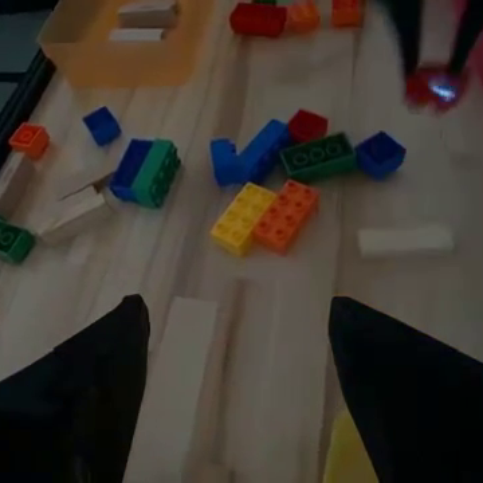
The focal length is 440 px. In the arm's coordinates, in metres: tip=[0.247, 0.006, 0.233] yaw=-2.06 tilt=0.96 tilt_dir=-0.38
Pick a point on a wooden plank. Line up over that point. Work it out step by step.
Wooden plank: at (184, 383)
Going straight down, the gripper lands at: (275, 462)
Offset right in the picture ~ -0.067 m
Offset up in the picture ~ 0.058 m
Picture right, in the arm's axes = (cos(yaw), sin(yaw)) = (cos(-2.06), sin(-2.06)) = (-0.470, -0.883)
Picture up, in the arm's axes = (-sin(yaw), cos(yaw)) = (0.883, -0.470)
Move = offset right * picture right + offset up * picture up = -0.067 * (-0.470, -0.883) + 0.058 * (0.883, -0.470) = (0.083, 0.032) m
New position = tip + move = (0.247, 0.006) + (0.083, 0.032) = (0.330, 0.038) m
Length of the move = sqrt(0.083**2 + 0.032**2) = 0.089 m
Already lined up (within 0.02 m)? 0.089 >= 0.02, so no
